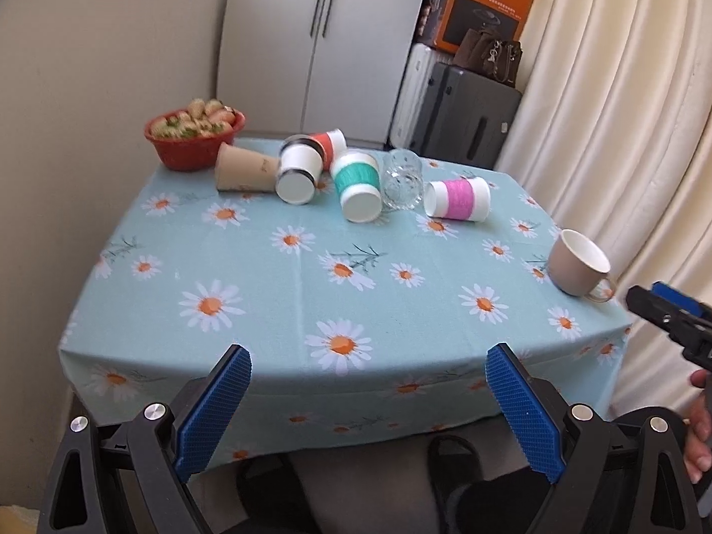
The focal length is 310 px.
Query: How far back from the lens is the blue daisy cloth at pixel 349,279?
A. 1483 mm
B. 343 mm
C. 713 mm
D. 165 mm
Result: B.
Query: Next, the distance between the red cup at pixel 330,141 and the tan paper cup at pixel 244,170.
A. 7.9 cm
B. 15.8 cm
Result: B.
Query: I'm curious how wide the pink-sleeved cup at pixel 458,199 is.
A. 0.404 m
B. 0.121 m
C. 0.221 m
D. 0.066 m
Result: D.
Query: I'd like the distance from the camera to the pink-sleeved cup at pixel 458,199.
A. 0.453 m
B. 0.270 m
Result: A.
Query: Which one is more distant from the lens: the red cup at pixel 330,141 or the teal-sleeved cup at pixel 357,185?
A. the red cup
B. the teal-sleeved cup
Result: A.
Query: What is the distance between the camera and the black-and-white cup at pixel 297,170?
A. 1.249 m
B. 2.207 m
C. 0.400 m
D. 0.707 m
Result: C.
